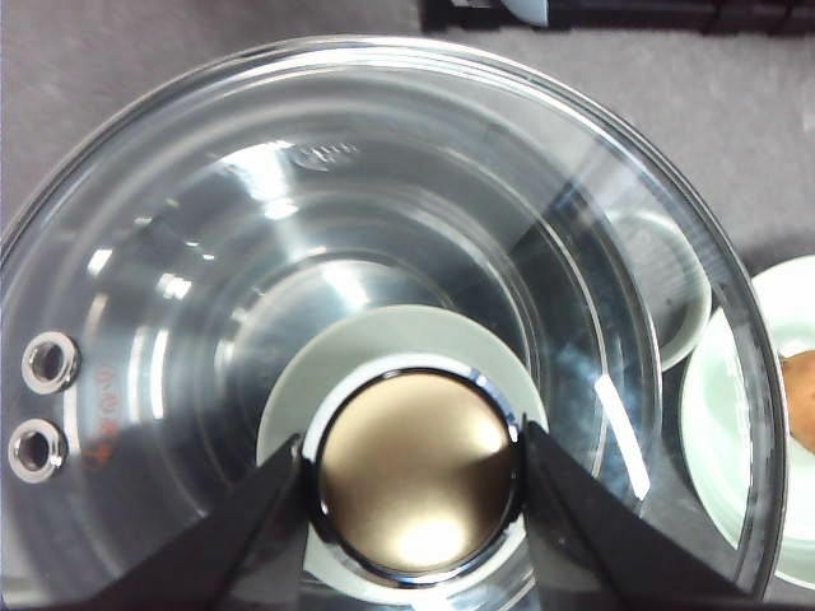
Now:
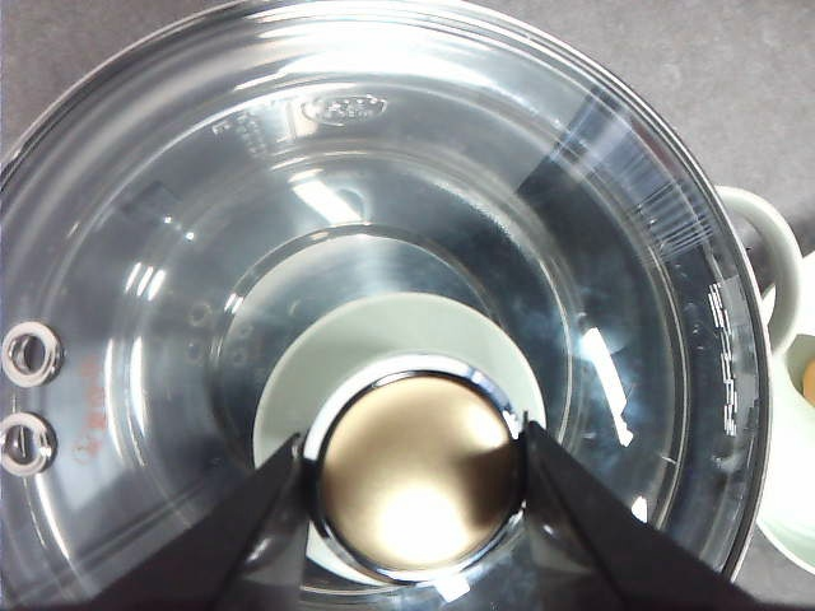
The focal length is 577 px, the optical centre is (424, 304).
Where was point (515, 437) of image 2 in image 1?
moved
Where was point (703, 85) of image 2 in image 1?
[656, 132]
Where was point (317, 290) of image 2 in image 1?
[317, 307]
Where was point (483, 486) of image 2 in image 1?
moved
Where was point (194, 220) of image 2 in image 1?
[207, 244]
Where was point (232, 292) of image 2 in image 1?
[240, 307]
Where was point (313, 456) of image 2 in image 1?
moved
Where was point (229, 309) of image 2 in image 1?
[236, 324]
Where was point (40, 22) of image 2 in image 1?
[93, 91]
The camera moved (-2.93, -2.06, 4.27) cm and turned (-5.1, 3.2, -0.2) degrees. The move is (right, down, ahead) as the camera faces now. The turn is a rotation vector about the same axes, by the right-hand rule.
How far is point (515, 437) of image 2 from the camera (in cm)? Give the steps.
Match in image 1: it moved, so can't triangulate
Depth ≈ 11.6 cm
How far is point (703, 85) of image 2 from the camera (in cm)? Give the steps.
Match in image 1: (656, 132)
Lens distortion: small
Without the rotation = (656, 132) rotated by (5.1, -3.2, 0.2) degrees = (627, 79)
Shift in x = 627 − 703 = -76 px
Pixels from centre = 627 − 424 = 203 px
Depth = (focal length × move right − pixels from centre × move ahead) ÷ shift = (577 × (-2.93) − 203 × 4.27) ÷ (-76) = (-1690.61 − 866.81) ÷ (-76) = -2557.42 ÷ (-76) = 33.7 cm
